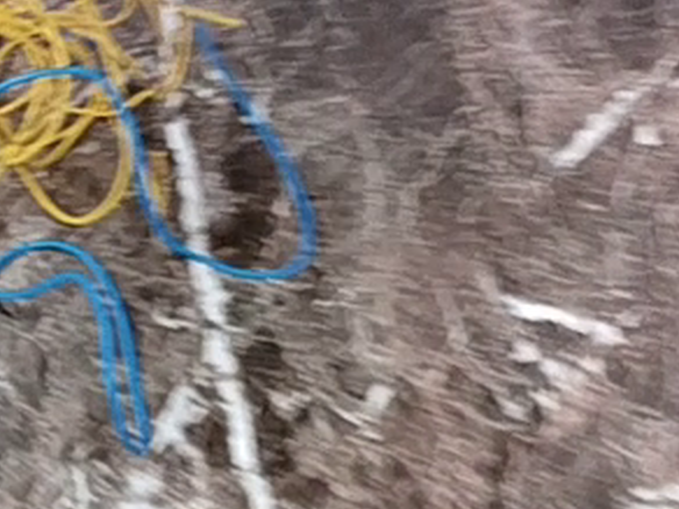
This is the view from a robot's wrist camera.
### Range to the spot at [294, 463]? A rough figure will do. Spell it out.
Two hundred eleven millimetres

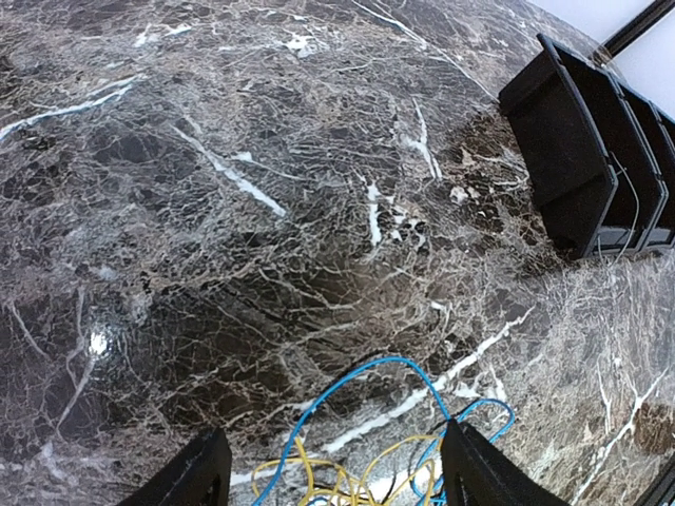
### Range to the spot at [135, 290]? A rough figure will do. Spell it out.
One hundred sixty millimetres

